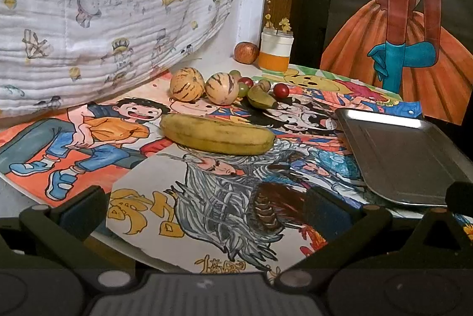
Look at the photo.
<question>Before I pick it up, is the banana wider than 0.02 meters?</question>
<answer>yes</answer>
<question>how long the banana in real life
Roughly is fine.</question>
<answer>0.12 meters</answer>
